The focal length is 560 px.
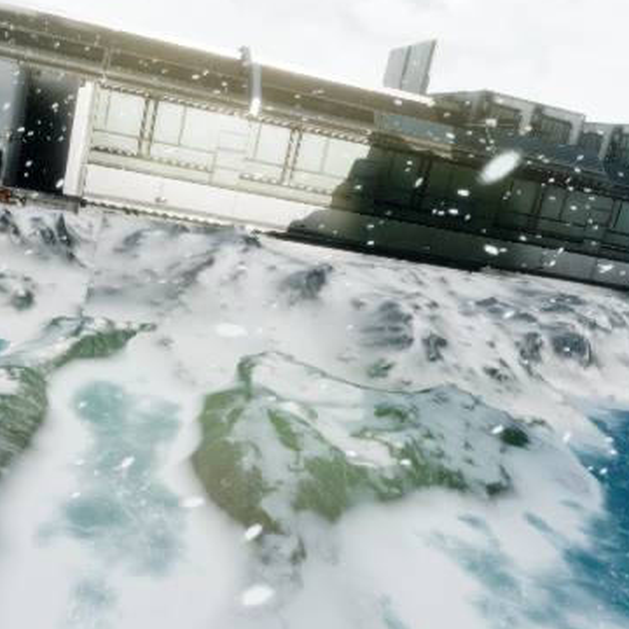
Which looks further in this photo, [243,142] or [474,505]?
[243,142]

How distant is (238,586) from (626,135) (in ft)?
61.5

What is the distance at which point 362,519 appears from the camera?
584 cm

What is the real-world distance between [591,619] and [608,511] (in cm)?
219

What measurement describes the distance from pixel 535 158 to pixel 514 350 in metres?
7.08

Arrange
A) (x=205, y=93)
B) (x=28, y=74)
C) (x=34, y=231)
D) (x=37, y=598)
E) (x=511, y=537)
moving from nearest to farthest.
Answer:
(x=37, y=598) < (x=511, y=537) < (x=34, y=231) < (x=28, y=74) < (x=205, y=93)

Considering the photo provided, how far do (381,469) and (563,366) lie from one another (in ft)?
21.4

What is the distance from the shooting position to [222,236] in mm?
11344

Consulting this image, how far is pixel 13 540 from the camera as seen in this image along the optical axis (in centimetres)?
439

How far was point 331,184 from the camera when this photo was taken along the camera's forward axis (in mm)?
14080

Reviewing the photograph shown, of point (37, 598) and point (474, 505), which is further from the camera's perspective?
point (474, 505)

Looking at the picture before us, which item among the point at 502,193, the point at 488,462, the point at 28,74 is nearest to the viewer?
the point at 488,462

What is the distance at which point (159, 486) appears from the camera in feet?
18.6

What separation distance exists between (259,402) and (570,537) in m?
3.61

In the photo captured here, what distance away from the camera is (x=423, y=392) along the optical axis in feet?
29.4

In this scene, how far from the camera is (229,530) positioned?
514cm

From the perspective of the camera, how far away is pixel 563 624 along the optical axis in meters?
5.74

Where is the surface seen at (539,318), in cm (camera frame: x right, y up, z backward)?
(449, 3, -1237)

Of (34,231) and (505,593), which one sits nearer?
(505,593)

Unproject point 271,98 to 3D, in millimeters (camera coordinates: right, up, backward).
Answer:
(-1454, 7411, -18244)

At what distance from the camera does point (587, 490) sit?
7799 mm

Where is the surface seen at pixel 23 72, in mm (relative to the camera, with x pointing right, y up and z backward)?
(-6351, 5275, -10849)

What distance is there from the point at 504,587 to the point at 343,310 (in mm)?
5259
